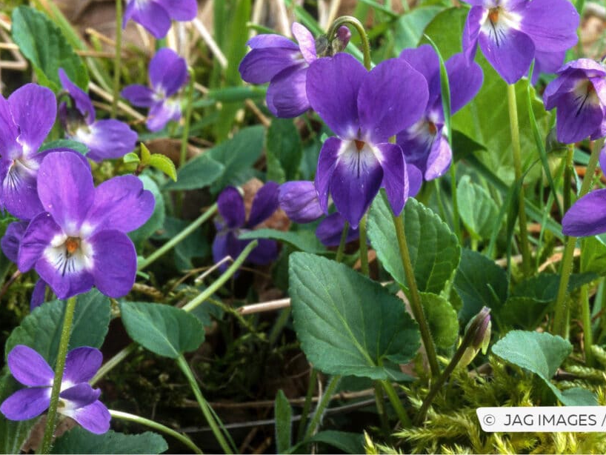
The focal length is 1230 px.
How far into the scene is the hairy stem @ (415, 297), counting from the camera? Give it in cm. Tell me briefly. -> The hairy stem @ (415, 297) appears at a camera distance of 17.9 centimetres.
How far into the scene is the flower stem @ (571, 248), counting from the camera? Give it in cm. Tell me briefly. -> The flower stem @ (571, 248) appears at a camera distance of 18.2 centimetres.
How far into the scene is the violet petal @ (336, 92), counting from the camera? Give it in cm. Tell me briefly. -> The violet petal @ (336, 92) appears at a camera distance of 16.2 centimetres.
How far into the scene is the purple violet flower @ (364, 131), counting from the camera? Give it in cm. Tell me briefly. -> The purple violet flower @ (364, 131) appears at a camera distance of 16.5 centimetres.
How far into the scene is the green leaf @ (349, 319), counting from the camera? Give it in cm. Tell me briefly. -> The green leaf @ (349, 319) appears at a camera distance of 18.2 centimetres.
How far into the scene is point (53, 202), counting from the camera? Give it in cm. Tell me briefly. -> Point (53, 202) appears at a camera distance of 16.3 centimetres.
